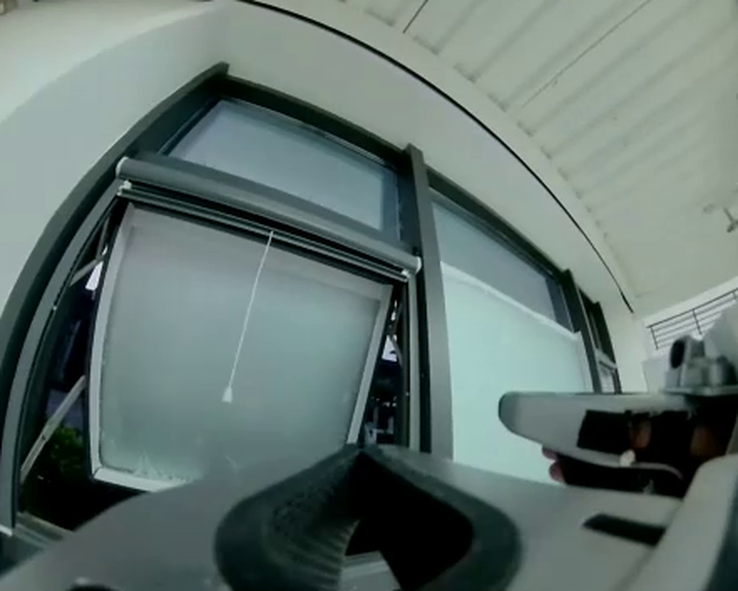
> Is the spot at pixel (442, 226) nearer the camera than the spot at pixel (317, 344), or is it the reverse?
The spot at pixel (317, 344).
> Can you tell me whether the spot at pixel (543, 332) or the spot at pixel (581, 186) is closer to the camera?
The spot at pixel (543, 332).
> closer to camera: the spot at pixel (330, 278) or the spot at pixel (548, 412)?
The spot at pixel (548, 412).
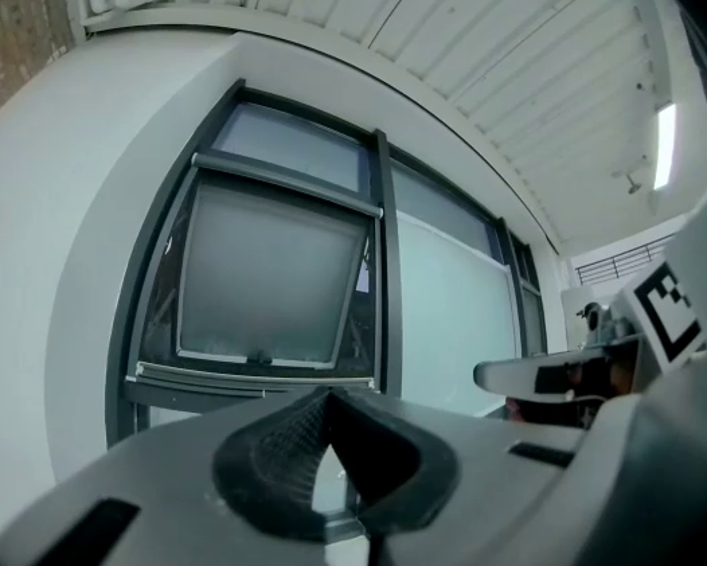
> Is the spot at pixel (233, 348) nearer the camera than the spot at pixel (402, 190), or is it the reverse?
The spot at pixel (233, 348).
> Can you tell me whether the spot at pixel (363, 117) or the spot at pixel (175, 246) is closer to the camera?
The spot at pixel (175, 246).
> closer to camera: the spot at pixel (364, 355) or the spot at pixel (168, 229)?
The spot at pixel (168, 229).
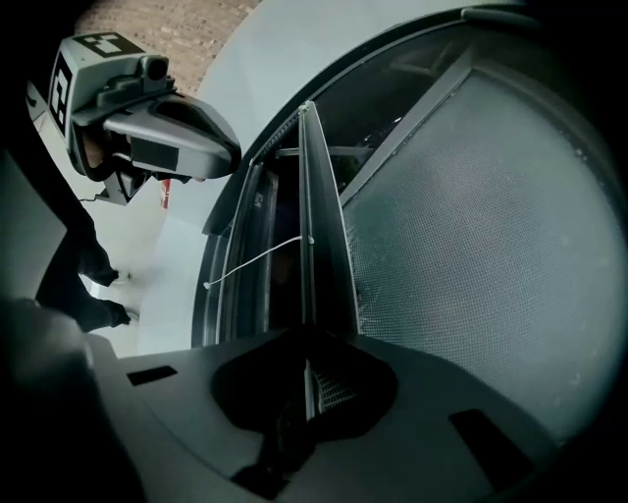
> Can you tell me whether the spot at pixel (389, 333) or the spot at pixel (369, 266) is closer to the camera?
The spot at pixel (389, 333).
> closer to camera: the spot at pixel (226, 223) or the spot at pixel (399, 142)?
The spot at pixel (399, 142).
